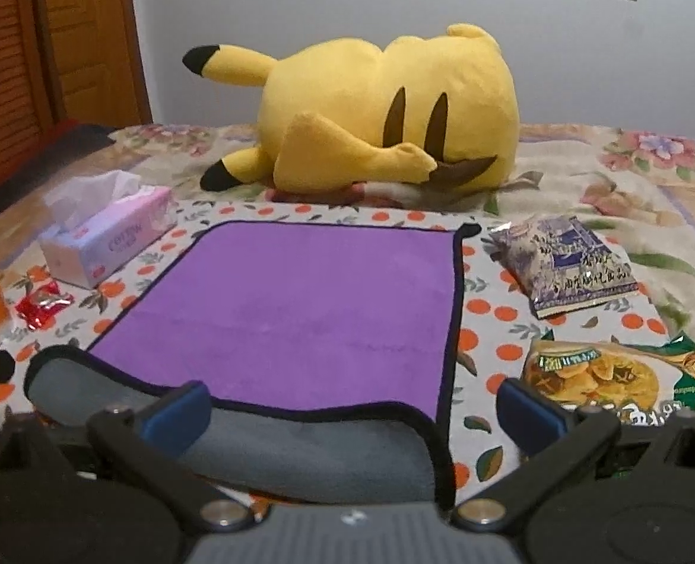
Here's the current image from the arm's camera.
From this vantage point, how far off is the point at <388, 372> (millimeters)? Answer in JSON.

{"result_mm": 295}

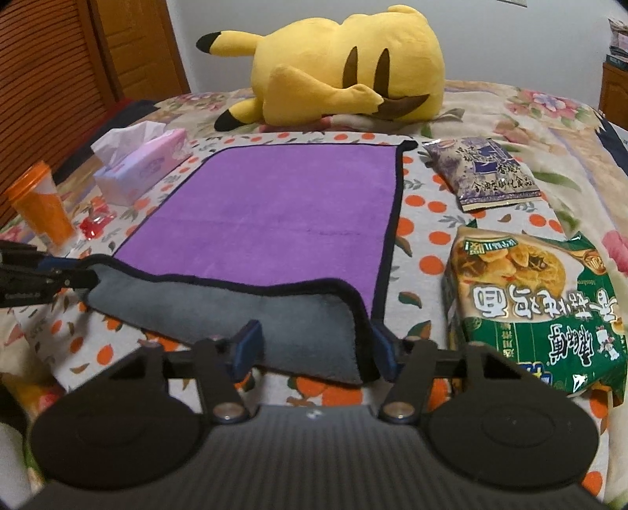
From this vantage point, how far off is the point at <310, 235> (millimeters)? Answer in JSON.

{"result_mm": 255}

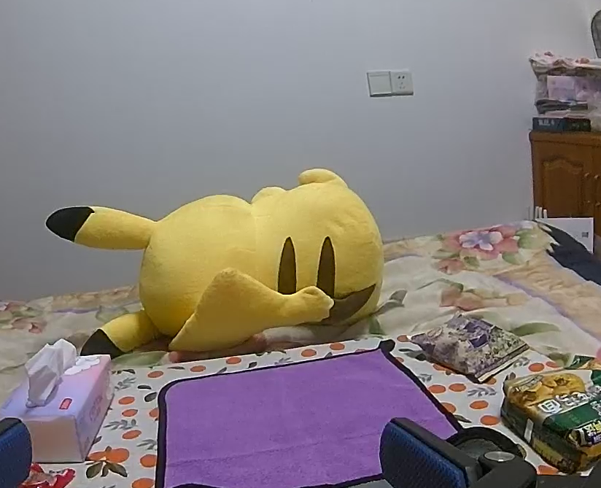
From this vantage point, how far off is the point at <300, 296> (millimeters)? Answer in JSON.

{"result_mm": 759}

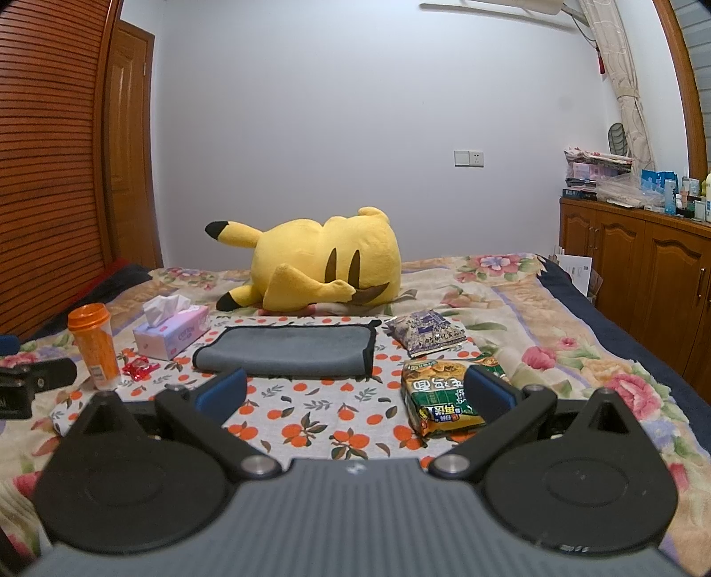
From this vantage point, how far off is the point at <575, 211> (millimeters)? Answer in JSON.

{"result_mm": 1489}

